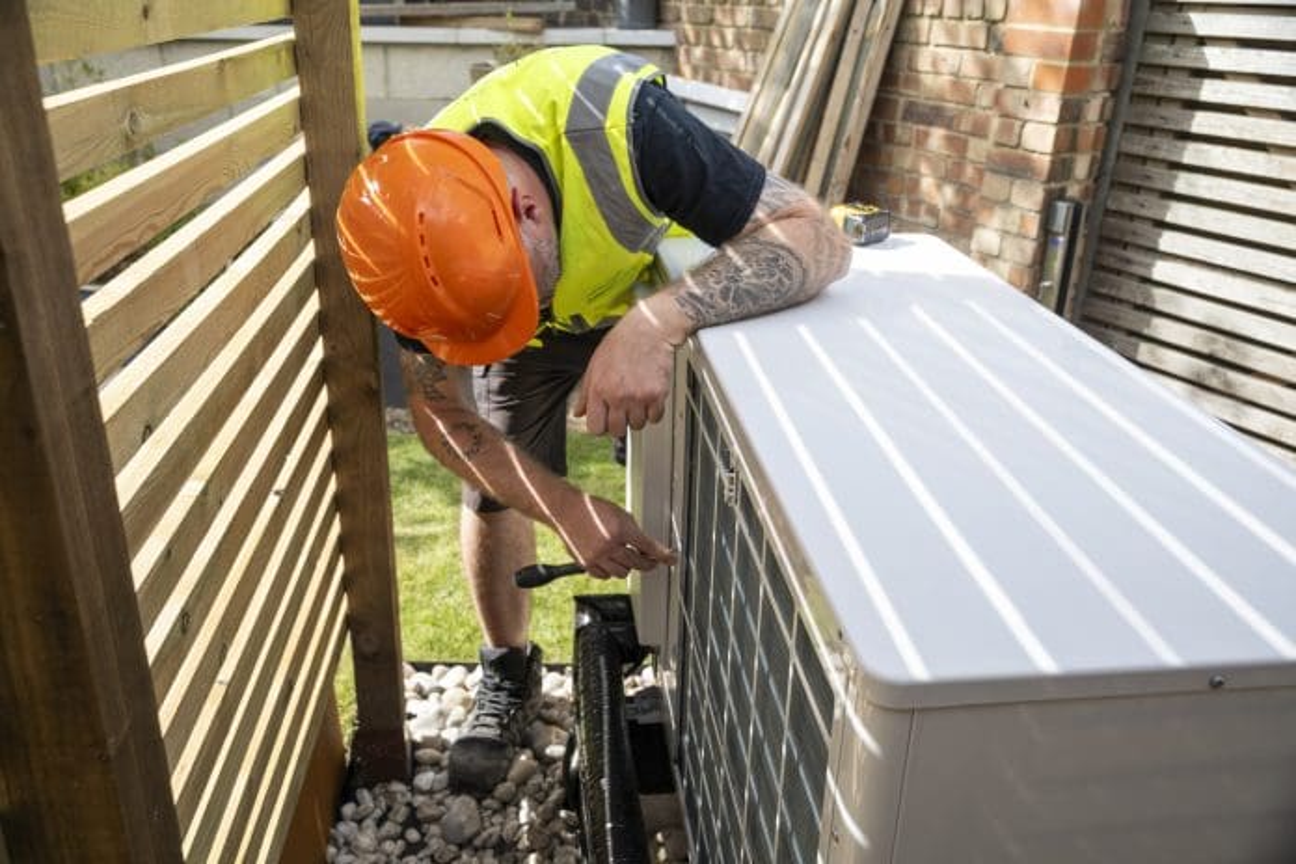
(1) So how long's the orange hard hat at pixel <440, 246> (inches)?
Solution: 11.3 inches
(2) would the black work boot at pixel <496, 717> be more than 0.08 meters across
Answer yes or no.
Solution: Yes
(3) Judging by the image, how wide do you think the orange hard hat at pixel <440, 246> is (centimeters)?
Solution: 20.3 centimeters
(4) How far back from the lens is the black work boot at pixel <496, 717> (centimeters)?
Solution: 280.5 centimeters
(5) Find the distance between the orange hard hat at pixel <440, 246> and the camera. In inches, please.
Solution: 74.9 inches
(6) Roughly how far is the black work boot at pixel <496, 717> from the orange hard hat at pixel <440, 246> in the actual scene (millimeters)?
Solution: 1142 millimeters
